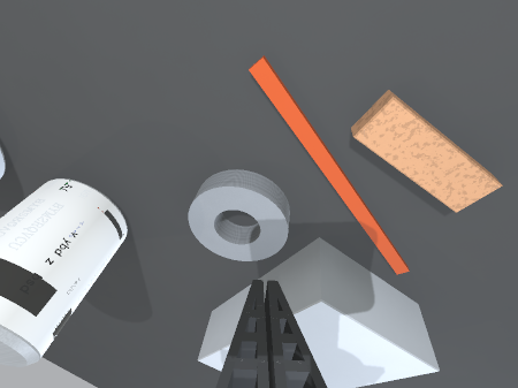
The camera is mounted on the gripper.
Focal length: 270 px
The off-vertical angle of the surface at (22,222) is 0°.
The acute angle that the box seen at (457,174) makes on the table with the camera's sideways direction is 33°.
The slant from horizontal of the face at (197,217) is 0°.
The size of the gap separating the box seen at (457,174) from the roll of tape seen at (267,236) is 5.5 centimetres.
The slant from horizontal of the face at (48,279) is 90°.
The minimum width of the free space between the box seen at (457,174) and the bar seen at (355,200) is 1.6 centimetres.
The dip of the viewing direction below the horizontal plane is 52°.
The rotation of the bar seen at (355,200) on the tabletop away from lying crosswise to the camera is 52°.
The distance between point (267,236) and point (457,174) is 10.9 centimetres.
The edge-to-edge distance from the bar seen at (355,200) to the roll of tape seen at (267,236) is 3.0 centimetres.
